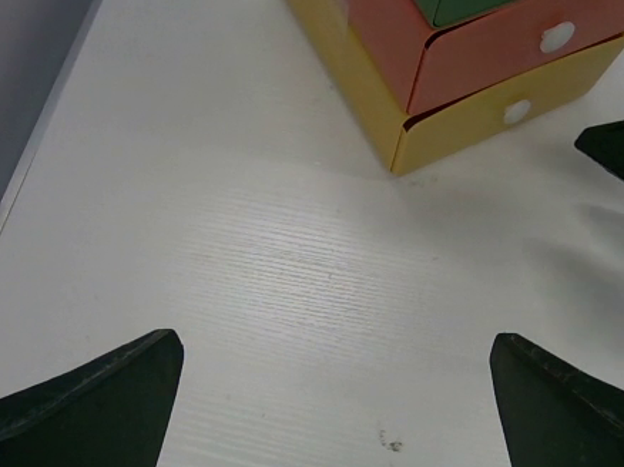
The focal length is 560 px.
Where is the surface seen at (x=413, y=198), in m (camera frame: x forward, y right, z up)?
(0.402, 0.074, 0.025)

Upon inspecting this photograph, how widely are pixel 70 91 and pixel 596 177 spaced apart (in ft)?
1.31

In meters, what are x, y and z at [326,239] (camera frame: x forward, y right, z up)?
(0.390, 0.011, -0.005)

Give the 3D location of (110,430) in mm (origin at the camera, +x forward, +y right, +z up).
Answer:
(109, -39, -39)

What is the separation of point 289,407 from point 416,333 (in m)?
0.10

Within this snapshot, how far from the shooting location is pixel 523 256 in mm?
385

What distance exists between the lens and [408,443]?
336 mm

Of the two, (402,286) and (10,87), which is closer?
(402,286)

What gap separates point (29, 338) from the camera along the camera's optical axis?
36.4 centimetres

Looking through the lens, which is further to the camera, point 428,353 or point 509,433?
point 428,353

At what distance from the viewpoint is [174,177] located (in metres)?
0.41

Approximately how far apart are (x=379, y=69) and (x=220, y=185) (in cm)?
13.9

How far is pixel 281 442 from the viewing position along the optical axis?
337 millimetres

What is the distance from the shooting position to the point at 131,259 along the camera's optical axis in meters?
0.39

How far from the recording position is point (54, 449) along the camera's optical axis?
90 mm

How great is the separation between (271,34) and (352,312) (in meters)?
0.24

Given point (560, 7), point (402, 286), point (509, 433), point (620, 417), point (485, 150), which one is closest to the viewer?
point (620, 417)

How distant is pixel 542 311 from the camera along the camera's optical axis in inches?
14.54

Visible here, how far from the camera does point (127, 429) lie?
0.12 m

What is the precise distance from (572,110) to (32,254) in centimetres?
41.1

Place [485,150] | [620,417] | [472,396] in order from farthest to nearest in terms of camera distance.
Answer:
1. [485,150]
2. [472,396]
3. [620,417]

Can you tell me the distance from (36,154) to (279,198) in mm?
177

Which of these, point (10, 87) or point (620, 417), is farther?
point (10, 87)
